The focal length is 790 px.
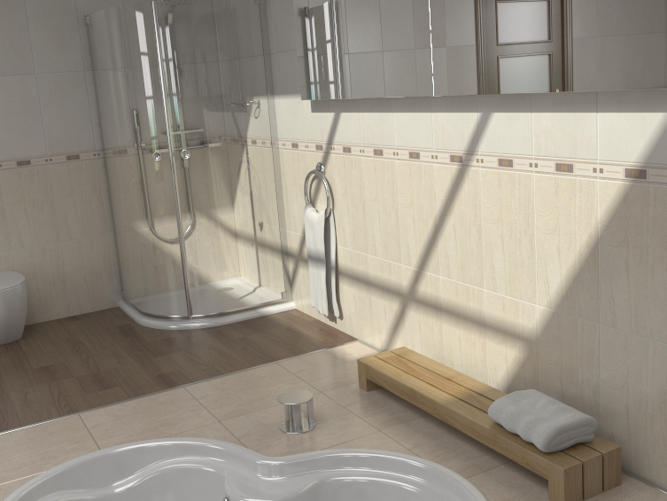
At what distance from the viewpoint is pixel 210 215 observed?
463cm

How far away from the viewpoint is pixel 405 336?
387 centimetres

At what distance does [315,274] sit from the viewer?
448 cm

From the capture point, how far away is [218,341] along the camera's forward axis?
4439mm

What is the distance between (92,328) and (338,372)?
1846mm

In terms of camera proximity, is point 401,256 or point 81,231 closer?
point 401,256

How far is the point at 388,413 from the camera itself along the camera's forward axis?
334cm

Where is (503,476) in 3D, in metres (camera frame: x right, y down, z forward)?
(0.59, 0.79, 2.77)

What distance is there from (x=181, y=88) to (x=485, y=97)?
2.05m

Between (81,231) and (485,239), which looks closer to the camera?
(485,239)

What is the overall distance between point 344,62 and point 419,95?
2.07 feet

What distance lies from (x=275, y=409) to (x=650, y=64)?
2.08 metres

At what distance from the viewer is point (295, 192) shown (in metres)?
4.68

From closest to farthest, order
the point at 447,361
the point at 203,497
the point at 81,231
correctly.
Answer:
the point at 203,497 < the point at 447,361 < the point at 81,231

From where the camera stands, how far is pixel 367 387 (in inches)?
141

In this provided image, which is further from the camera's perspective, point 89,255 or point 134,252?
point 89,255

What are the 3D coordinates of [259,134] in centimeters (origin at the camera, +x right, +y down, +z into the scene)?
(-44, -70, 470)

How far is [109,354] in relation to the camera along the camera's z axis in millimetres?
4366

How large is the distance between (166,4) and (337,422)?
2.52 metres

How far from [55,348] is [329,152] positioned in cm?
196

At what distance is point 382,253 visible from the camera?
12.9ft

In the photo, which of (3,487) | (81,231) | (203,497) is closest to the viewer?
(3,487)

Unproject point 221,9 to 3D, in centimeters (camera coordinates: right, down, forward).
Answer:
(-64, -138, 447)
